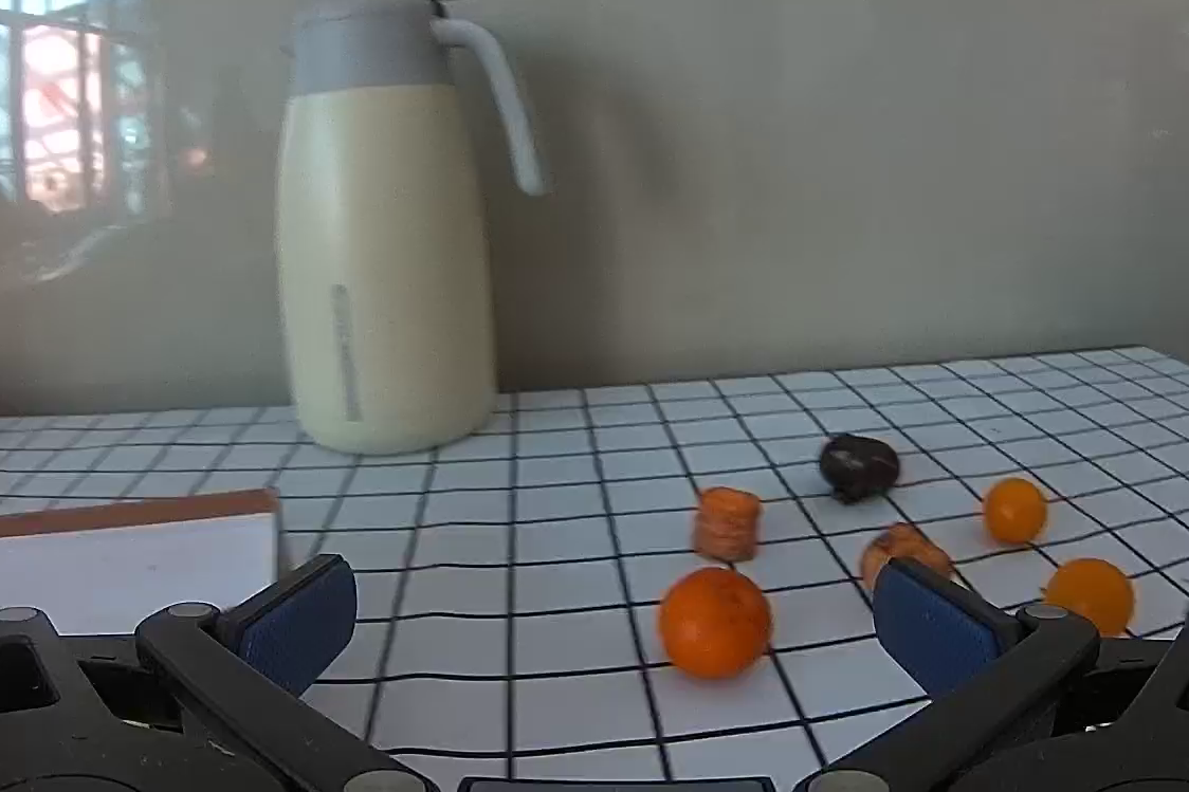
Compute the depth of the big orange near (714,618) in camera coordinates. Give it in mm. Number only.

252

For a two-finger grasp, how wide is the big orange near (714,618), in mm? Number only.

39

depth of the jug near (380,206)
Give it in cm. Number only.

42.8

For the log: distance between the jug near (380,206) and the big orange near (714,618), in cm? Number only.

29.9

